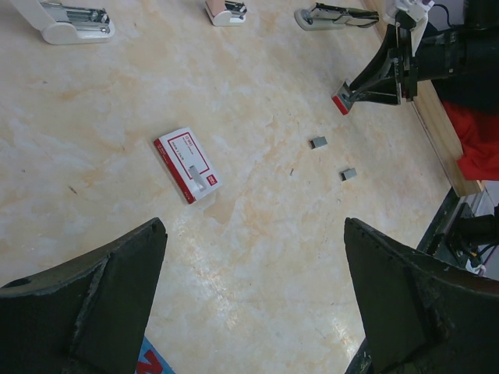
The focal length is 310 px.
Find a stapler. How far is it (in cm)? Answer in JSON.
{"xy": [63, 25], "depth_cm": 24.5}
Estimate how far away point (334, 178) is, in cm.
45.1
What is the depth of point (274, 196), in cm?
36.6
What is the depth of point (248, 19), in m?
0.430
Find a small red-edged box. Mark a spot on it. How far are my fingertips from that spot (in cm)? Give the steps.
Where the fingertips would meet: pixel (255, 226), depth ~ 14.9 cm
Small red-edged box: pixel (185, 160), depth ~ 29.1 cm
Ahead = object depth - fingertip depth = 29.1 - 14.9 = 14.2 cm
Right of the fingertips ~ -6.5 cm
Down from the fingertips ~ -4.5 cm
Straight-line distance = sqrt(ahead**2 + right**2 + down**2) = sqrt(14.2**2 + (-6.5)**2 + (-4.5)**2) = 16.3 cm
